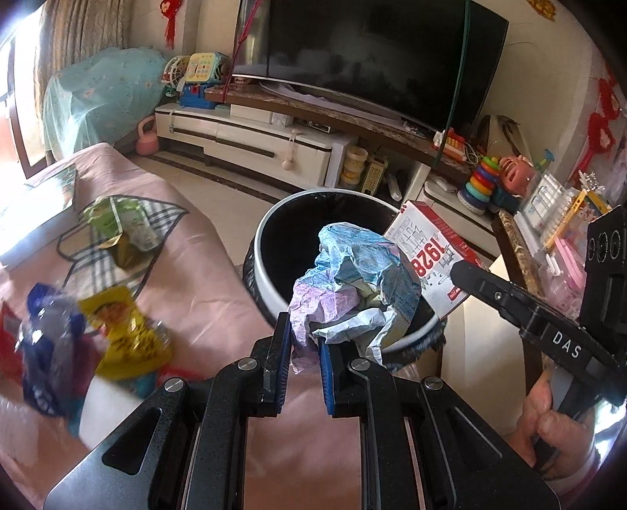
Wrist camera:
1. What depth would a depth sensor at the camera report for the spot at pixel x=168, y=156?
Roughly 1.263 m.
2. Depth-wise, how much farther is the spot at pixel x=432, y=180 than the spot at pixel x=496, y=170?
0.228 m more distance.
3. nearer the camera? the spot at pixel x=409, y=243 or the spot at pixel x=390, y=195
The spot at pixel x=409, y=243, by the look of it.
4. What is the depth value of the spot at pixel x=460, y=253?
It's roughly 0.138 m from the lens.
